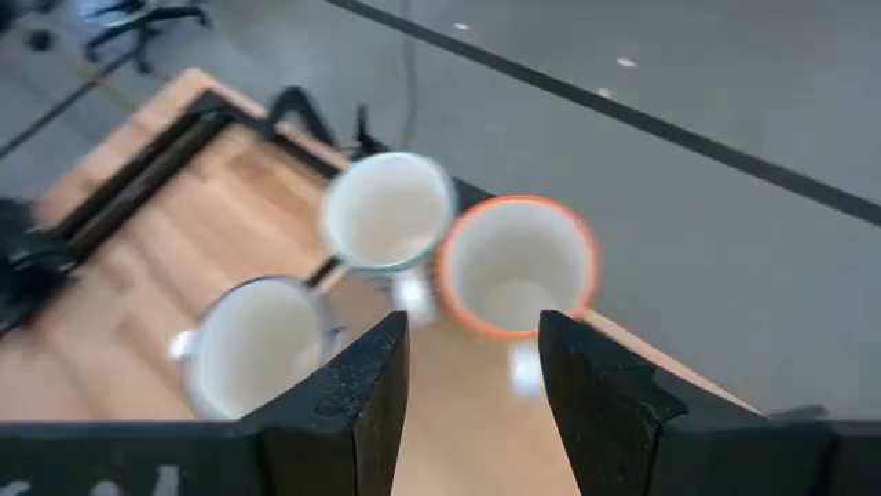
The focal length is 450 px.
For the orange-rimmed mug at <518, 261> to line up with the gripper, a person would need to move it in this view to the left.
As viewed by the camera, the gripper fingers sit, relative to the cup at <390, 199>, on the right.
